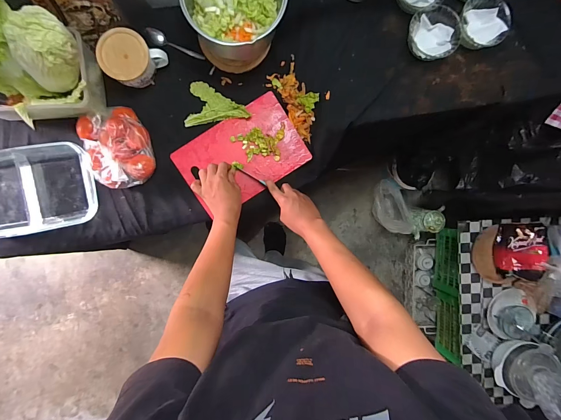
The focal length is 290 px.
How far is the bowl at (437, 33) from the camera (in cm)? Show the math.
Opposite edges: (436, 6), (436, 60)
Physical size ≈ 11.6 cm
Size in the image = 60 − 6 = 54 px
Depth = focal length × physical size / size in the image = 290 × 11.6 / 54 = 62.3 cm
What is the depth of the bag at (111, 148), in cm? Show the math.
Opposite edges: (108, 108), (130, 187)
Physical size ≈ 17.6 cm
Size in the image = √((130 − 108)² + (187 − 108)²) = 82 px
Depth = focal length × physical size / size in the image = 290 × 17.6 / 82 = 62.2 cm
